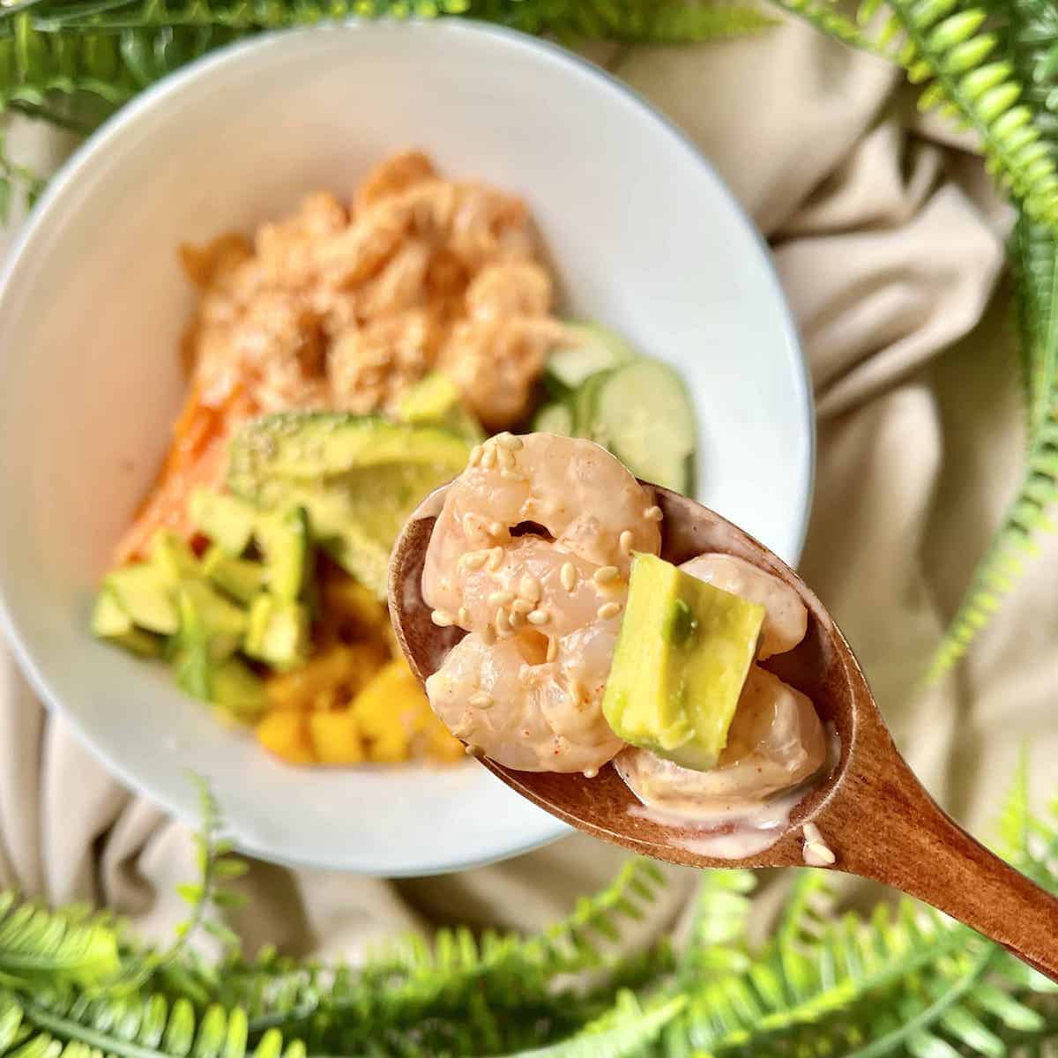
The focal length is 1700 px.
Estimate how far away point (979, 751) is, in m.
0.426
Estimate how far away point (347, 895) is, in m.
0.430
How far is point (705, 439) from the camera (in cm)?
40.9
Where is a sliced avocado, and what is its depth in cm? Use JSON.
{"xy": [331, 451], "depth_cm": 39.7}
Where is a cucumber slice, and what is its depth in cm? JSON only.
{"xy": [646, 421], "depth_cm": 40.9}
